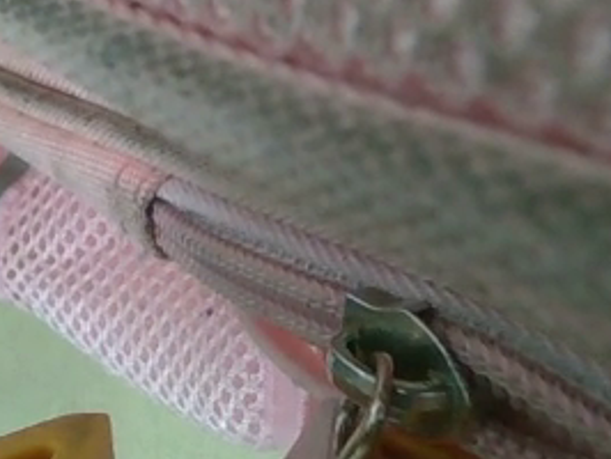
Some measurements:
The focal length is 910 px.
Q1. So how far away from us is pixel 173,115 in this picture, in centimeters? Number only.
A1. 6.7

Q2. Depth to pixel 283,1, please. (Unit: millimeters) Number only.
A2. 56

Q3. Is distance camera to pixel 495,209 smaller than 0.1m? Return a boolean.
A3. True

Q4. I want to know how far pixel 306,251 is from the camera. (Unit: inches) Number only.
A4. 2.9

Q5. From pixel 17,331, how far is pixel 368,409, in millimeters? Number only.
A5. 188

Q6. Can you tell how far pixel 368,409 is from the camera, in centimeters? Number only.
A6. 7.3

